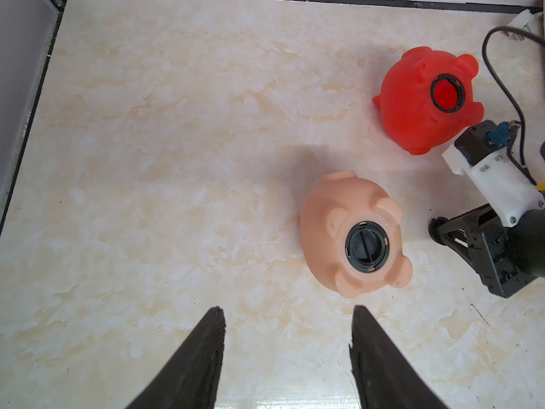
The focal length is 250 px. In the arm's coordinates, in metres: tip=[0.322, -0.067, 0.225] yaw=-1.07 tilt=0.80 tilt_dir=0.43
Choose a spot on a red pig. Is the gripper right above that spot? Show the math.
Red pig: pixel (424, 102)
Where the gripper would land: (273, 289)
Error right in the picture ≈ 0.169 m
Error up in the picture ≈ 0.187 m
Picture right, in the arm's axes = (cos(yaw), sin(yaw)) = (cos(-1.07), sin(-1.07)) = (0.480, -0.877)
Picture up, in the arm's axes = (-sin(yaw), cos(yaw)) = (0.877, 0.480)
Move = error right × picture right + error up × picture up = 0.169 × (0.480, -0.877) + 0.187 × (0.877, 0.480) = (0.245, -0.058) m
Goal = tip + move = (0.322, -0.067) + (0.245, -0.058) = (0.567, -0.125) m
Distance to move = √(0.245² + (-0.058)²) = 0.252 m
Lined up (within 0.02 m)? 0.252 ≥ 0.02, so no
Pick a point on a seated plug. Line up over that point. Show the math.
Seated plug: pixel (367, 247)
Where the gripper would land: (273, 289)
Error right in the picture ≈ 0.085 m
Error up in the picture ≈ 0.038 m
Picture right, in the arm's axes = (cos(yaw), sin(yaw)) = (cos(-1.07), sin(-1.07)) = (0.480, -0.877)
Picture up, in the arm's axes = (-sin(yaw), cos(yaw)) = (0.877, 0.480)
Move = error right × picture right + error up × picture up = 0.085 × (0.480, -0.877) + 0.038 × (0.877, 0.480) = (0.074, -0.056) m
Goal = tip + move = (0.322, -0.067) + (0.074, -0.056) = (0.396, -0.123) m
Distance to move = √(0.074² + (-0.056)²) = 0.093 m
Lined up already (within 0.02 m)? 0.093 ≥ 0.02, so no
